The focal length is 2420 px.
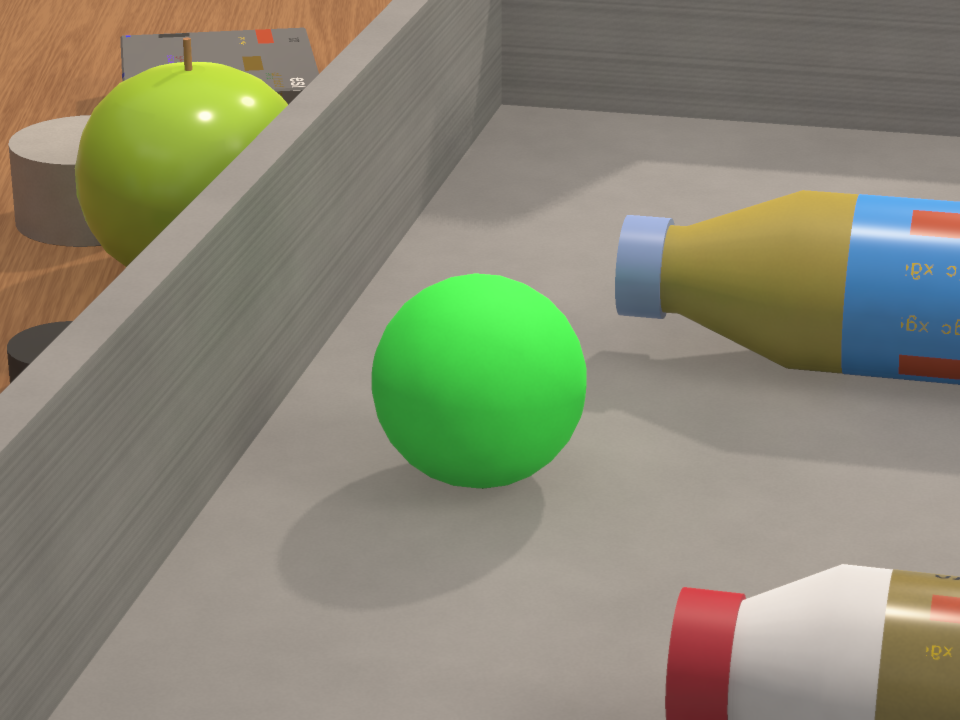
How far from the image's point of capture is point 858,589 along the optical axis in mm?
499

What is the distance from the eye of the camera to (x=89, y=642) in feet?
1.844

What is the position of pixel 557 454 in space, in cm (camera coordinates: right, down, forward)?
(2.0, 2.5, 63.9)

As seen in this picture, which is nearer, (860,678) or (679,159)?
(860,678)

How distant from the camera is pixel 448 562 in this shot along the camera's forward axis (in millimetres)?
607

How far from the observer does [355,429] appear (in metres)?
0.678

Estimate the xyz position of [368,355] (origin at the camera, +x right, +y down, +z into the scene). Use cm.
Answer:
(-3.3, -0.1, 72.5)

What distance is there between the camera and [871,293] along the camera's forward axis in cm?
67.8

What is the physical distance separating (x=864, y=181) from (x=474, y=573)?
12.53 inches

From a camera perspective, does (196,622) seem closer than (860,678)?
No

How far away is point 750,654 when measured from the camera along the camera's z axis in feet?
1.644

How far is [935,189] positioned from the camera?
33.69 inches

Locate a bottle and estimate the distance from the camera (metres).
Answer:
[810,281], 0.682 metres

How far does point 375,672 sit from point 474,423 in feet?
0.266

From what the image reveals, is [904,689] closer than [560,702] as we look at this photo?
Yes

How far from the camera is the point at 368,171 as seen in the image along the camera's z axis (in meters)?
0.763

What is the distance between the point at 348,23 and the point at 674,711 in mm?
603

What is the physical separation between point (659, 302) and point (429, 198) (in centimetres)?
15.9
